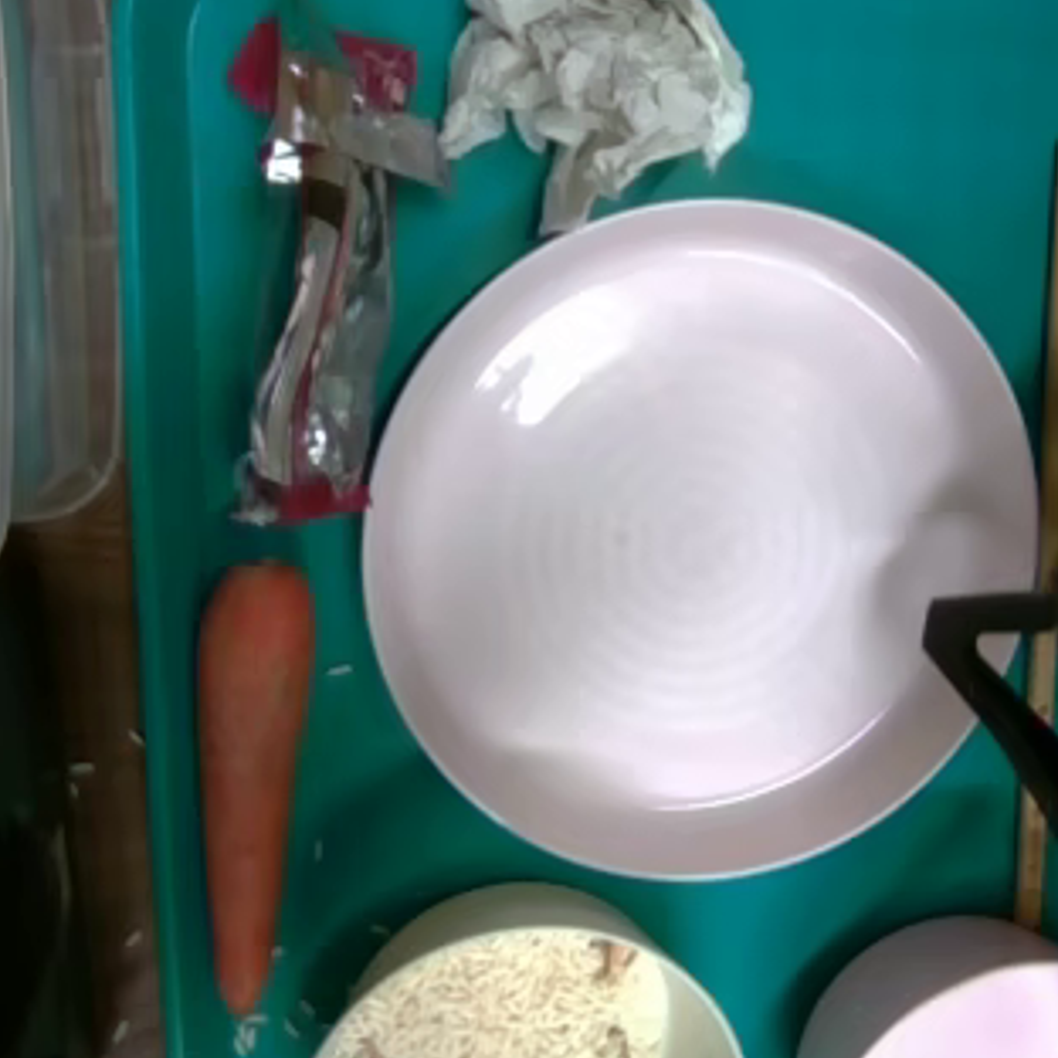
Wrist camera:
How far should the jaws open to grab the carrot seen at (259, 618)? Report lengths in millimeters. 22 millimeters
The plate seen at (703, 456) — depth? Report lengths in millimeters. 312 millimeters
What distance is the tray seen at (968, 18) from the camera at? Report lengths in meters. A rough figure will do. 0.31 meters
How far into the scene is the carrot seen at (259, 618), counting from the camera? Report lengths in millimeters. 277 millimeters
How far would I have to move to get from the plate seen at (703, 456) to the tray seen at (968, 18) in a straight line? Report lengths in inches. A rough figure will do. 6 inches
